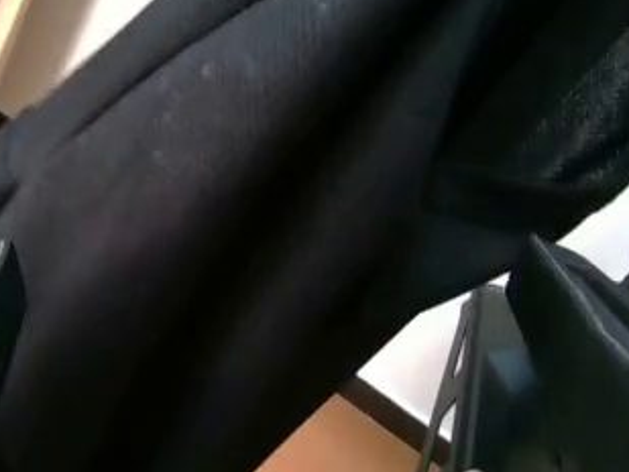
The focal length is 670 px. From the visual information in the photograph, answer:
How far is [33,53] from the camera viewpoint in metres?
1.303

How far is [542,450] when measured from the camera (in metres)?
0.466

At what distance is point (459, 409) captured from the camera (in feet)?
1.504

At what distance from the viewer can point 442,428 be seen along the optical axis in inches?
18.62

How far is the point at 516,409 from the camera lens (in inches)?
18.74

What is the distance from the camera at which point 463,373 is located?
19.43 inches

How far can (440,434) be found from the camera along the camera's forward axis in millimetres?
464
